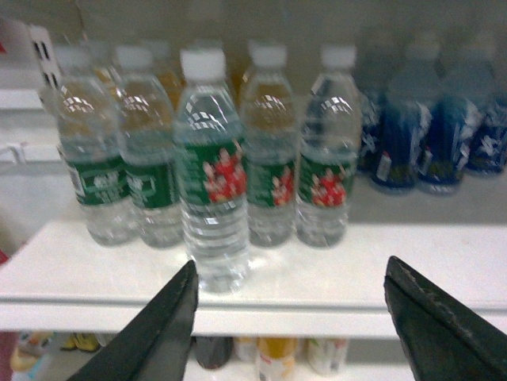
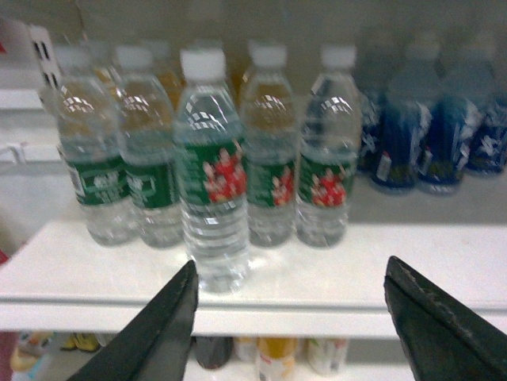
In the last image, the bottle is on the right.
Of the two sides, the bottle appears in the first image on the right.
